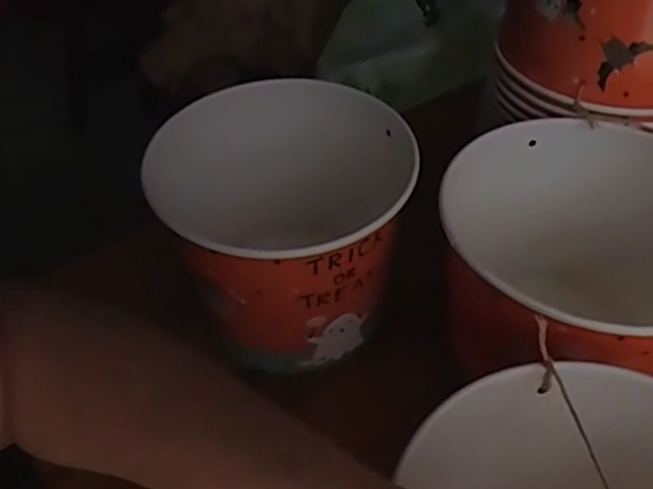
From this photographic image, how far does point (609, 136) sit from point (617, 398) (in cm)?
18.5

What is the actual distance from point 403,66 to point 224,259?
607 millimetres

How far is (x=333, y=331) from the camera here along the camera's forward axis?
0.421 metres

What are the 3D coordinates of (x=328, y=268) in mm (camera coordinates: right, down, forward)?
(1, 13, 364)

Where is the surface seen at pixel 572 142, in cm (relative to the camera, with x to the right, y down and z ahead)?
(15.3, -6.4, 41.3)

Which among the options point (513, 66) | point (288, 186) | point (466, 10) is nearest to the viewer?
point (513, 66)

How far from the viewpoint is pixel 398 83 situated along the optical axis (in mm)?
892

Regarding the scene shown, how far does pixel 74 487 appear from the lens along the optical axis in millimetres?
395

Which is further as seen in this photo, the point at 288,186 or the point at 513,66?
the point at 288,186

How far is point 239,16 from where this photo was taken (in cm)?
104.4

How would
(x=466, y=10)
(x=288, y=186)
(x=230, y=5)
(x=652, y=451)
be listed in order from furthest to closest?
(x=230, y=5)
(x=466, y=10)
(x=288, y=186)
(x=652, y=451)

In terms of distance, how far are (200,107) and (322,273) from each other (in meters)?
0.153

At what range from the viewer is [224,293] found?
1.271 feet

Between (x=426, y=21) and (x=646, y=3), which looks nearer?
(x=646, y=3)

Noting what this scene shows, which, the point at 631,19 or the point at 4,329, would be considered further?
the point at 631,19

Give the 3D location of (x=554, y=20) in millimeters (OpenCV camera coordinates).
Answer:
(136, -133, 395)

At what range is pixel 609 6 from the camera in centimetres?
36.9

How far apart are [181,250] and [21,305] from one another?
0.308 feet

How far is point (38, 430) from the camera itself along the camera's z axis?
0.917 ft

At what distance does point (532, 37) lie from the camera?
41.5cm

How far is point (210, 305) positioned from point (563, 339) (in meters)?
0.201

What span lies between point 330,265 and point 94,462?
151 mm

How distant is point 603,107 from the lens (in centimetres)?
40.3
